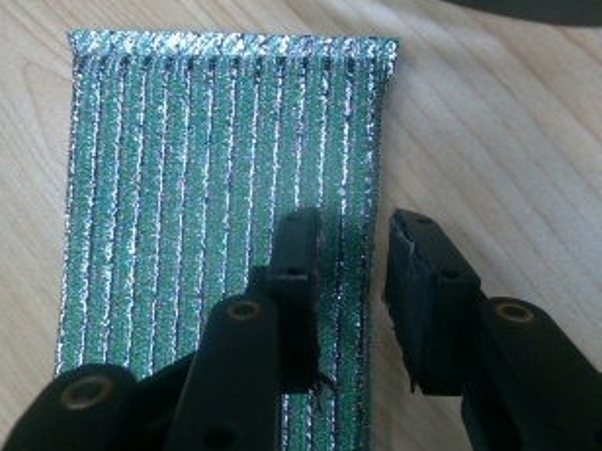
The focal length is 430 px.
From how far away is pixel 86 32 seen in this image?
114 mm

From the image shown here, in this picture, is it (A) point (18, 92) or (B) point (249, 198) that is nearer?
(B) point (249, 198)

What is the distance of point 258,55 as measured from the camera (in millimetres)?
108

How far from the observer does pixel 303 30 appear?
0.394 feet

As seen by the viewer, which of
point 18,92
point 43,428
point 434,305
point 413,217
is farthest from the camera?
point 18,92

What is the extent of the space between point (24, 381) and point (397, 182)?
0.434ft

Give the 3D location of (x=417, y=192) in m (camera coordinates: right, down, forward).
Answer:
(0.034, -0.010, 0.123)

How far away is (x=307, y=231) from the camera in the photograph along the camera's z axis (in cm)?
9.1

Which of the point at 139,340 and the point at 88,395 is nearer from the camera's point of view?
the point at 88,395

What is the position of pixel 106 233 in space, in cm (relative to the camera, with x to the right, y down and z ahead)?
(-5.1, 0.2, 11.3)

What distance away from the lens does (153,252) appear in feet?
0.366

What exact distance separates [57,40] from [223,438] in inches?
5.60

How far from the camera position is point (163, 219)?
4.38 inches

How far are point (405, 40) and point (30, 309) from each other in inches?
5.66

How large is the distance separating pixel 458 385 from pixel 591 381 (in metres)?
0.025

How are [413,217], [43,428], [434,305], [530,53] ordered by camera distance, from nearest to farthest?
[43,428] < [434,305] < [413,217] < [530,53]

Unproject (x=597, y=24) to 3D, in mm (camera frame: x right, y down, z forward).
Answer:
(84, -57, 117)

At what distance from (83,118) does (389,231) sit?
0.086 metres

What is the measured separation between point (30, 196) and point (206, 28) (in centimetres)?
7.8

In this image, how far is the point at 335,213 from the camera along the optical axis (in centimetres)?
10.5

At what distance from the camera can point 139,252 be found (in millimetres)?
112

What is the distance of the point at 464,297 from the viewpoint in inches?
2.83

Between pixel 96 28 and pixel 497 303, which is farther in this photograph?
pixel 96 28
